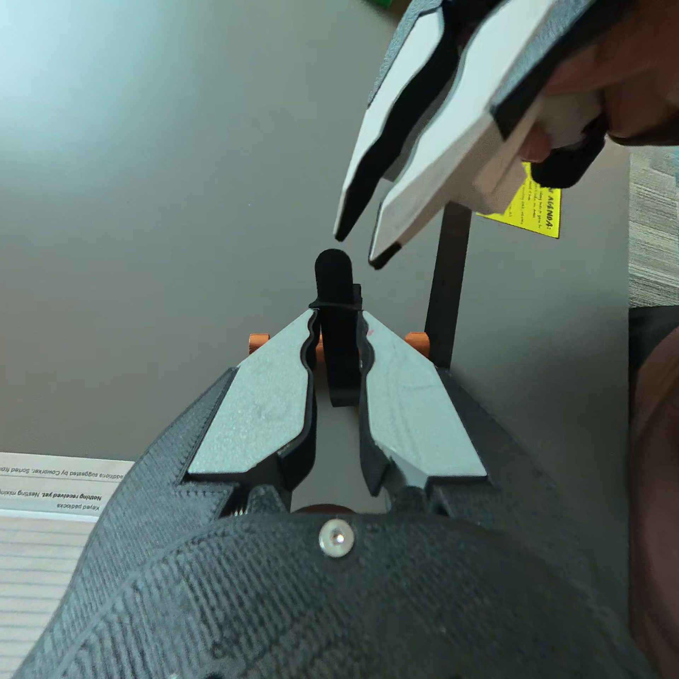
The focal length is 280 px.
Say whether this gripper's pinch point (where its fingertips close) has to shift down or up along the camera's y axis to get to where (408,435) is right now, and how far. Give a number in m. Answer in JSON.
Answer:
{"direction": "down", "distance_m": 0.039}

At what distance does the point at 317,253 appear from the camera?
0.214 metres

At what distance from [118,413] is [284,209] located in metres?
0.177

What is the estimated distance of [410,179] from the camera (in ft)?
0.367

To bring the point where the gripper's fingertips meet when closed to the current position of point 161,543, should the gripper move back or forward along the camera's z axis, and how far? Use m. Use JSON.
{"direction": "back", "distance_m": 0.100}

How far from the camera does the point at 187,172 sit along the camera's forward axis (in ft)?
0.688

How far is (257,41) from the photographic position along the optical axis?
0.239m

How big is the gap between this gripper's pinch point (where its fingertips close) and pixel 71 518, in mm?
188

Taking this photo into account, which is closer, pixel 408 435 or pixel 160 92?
pixel 408 435

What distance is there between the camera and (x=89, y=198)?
19.5 cm

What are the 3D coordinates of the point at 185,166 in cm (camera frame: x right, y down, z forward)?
(-11.4, -12.8, 21.0)

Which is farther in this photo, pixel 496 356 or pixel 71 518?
pixel 496 356

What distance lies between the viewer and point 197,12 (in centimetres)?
23.5

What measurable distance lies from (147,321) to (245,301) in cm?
6.4

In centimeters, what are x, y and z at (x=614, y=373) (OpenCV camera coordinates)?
(22.6, 2.8, 23.4)

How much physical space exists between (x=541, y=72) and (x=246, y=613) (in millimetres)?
151

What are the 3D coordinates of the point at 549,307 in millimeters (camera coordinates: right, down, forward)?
(174, -27, 236)

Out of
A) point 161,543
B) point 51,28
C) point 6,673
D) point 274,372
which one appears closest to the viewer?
point 161,543

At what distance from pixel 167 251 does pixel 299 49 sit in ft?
0.693

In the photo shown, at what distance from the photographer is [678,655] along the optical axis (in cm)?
16.4

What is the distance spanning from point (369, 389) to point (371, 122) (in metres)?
0.132

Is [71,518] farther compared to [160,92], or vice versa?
[160,92]

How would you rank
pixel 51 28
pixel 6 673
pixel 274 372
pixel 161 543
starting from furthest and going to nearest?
pixel 51 28
pixel 6 673
pixel 274 372
pixel 161 543

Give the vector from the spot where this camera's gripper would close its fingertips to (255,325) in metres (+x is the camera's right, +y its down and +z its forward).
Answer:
(-0.058, 0.006, 0.045)

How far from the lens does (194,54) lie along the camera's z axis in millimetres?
228

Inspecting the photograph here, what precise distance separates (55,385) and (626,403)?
0.409m

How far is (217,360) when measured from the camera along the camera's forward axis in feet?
0.621
